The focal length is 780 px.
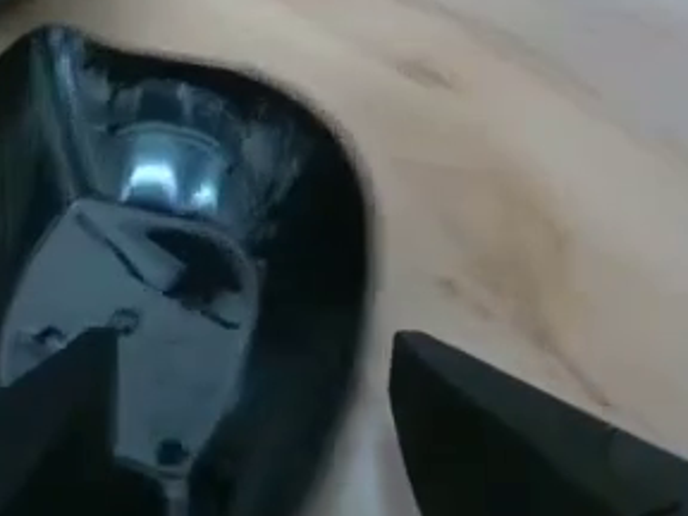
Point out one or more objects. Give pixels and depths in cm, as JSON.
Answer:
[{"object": "teardrop plate", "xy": [132, 249], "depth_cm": 12.9}]

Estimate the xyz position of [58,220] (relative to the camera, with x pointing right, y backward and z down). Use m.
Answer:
(-0.050, -0.130, -0.006)

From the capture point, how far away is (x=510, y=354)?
0.449 feet

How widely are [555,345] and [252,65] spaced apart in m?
0.08

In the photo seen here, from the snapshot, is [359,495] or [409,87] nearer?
[359,495]

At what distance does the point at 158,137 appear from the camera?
0.14 metres

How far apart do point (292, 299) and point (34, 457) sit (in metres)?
0.07

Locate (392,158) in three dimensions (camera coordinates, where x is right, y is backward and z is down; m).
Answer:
(0.009, -0.156, -0.019)

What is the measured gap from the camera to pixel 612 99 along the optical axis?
0.536 ft

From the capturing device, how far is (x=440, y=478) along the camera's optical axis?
0.315 ft

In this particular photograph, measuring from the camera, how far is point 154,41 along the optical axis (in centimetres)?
17.3

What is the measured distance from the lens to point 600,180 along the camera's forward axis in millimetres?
154

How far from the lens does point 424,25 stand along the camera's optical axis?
174 millimetres

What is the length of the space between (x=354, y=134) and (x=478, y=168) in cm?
2.5

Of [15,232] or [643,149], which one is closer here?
[15,232]

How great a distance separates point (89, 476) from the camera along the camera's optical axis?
8.4 cm

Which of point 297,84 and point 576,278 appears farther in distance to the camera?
point 297,84
